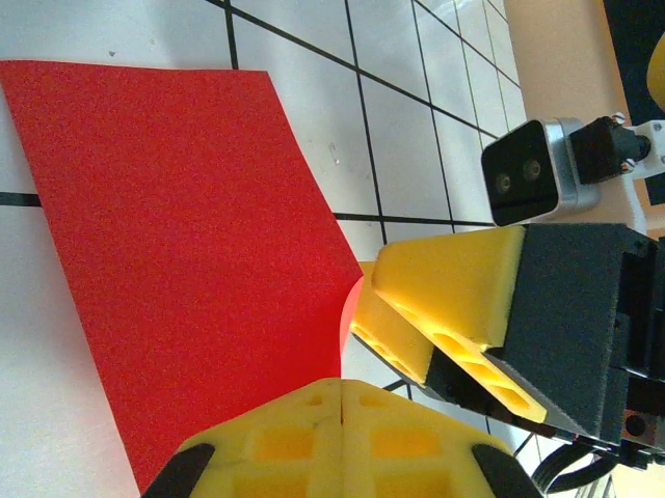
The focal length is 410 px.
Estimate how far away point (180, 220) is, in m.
0.151
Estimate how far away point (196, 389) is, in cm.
13.8
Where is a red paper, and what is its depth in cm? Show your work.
Position in the image: (211, 267)
Opposite edges: (67, 277), (318, 190)
Size in the image = √((318 − 67)² + (277 − 190)²) = 266 px
Physical size ≈ 10.7 cm
Distance = focal length × physical size / size in the image = 410 × 10.7 / 266 = 16.5 cm
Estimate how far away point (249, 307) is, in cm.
15.5
